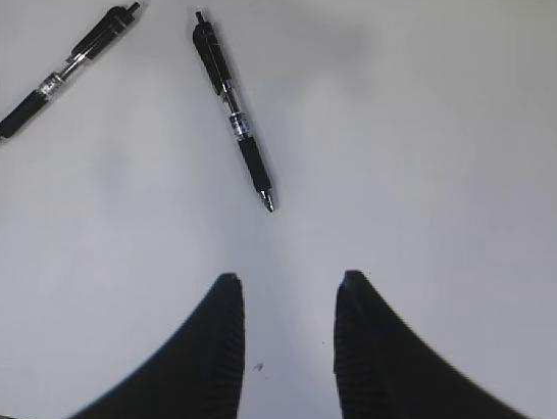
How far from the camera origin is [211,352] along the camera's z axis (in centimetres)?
8.4

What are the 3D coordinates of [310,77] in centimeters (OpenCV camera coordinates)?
(2.2, -9.3, 34.6)

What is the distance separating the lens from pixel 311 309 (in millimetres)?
358

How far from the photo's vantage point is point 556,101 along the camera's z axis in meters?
0.34

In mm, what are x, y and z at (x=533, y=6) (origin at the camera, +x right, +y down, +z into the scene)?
(173, -138, 332)

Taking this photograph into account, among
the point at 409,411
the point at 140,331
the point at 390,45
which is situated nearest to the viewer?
the point at 409,411

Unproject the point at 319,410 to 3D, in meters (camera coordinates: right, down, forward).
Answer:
(0.029, 0.141, 0.363)

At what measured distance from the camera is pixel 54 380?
37.4 centimetres

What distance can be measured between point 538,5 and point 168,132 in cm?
26.9

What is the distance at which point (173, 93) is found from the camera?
1.158ft

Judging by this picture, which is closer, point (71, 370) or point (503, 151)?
point (503, 151)

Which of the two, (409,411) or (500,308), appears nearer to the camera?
(409,411)

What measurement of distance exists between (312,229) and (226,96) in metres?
0.11

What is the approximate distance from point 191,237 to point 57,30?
6.86 inches

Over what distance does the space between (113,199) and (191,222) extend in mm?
58

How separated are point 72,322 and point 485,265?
0.964ft

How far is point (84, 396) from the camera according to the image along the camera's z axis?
37.3cm

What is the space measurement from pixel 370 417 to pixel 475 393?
0.77 inches

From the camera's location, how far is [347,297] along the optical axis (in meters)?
0.10

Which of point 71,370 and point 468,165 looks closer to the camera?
point 468,165

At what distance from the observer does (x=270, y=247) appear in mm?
356

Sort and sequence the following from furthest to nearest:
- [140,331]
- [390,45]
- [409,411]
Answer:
[140,331] > [390,45] > [409,411]

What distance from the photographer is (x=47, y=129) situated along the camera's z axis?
361mm
